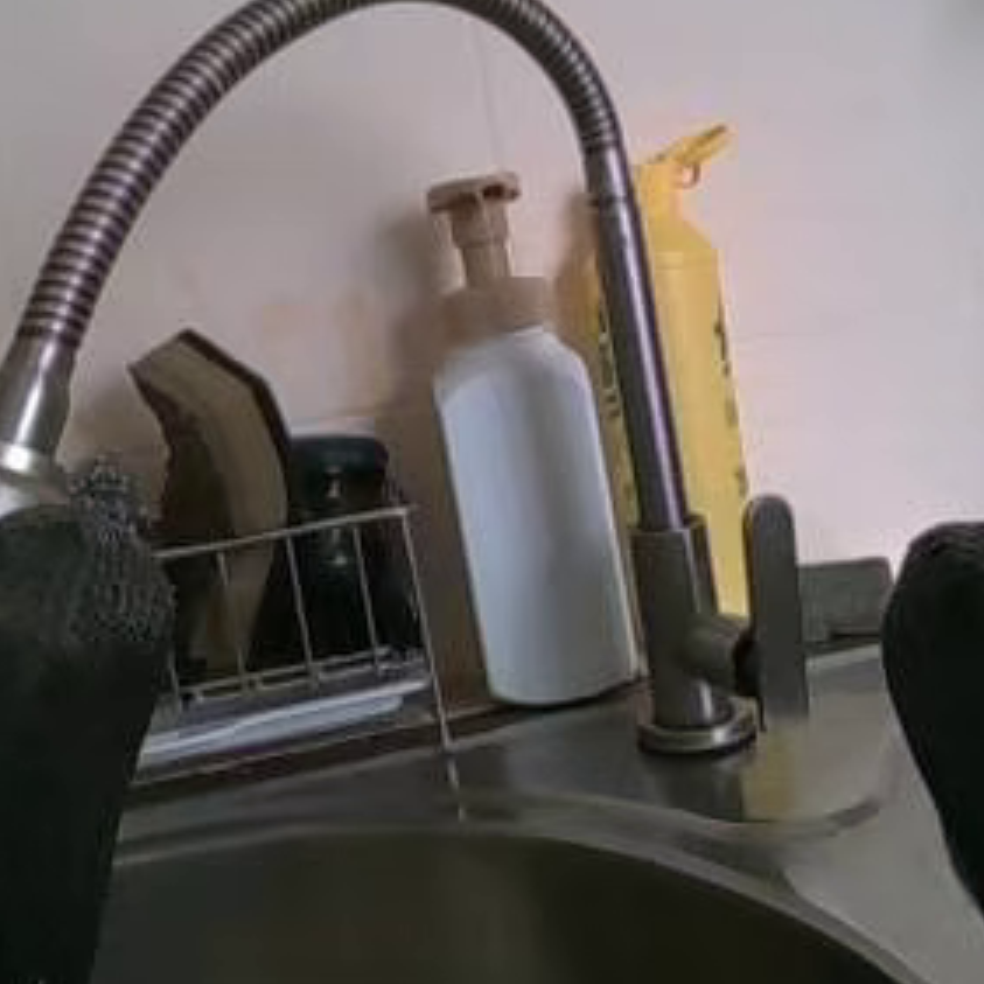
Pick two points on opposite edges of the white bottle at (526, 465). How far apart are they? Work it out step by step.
True size ≈ 18.4 cm
Opposite edges: (475, 176), (567, 697)
Size in the image = √((567 − 475)² + (697 − 176)²) = 529 px
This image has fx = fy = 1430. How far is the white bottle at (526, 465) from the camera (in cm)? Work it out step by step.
Depth = focal length × true size / size in the image = 1430 × 18.4 / 529 = 49.7 cm
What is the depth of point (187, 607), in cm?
47.8
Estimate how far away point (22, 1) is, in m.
0.518
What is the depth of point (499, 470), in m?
0.491
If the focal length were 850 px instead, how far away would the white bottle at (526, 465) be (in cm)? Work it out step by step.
Depth = focal length × true size / size in the image = 850 × 18.4 / 529 = 29.6 cm
